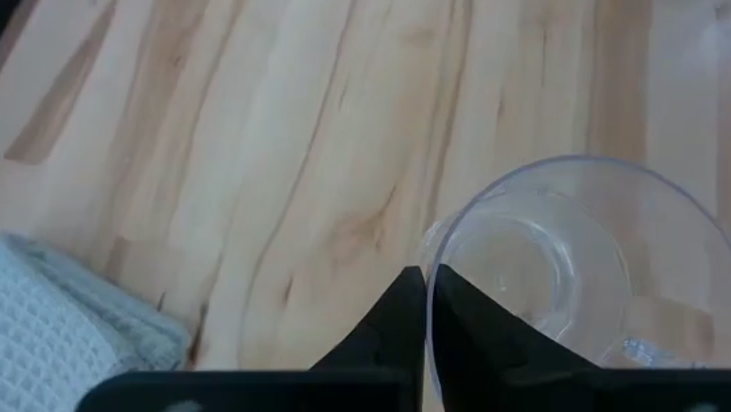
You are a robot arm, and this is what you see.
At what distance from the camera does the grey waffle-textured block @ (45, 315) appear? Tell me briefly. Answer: Close to 156 mm.
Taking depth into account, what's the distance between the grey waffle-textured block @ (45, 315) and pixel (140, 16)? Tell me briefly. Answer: They're about 149 mm apart.
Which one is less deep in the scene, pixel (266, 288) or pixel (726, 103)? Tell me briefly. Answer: Going with pixel (266, 288).
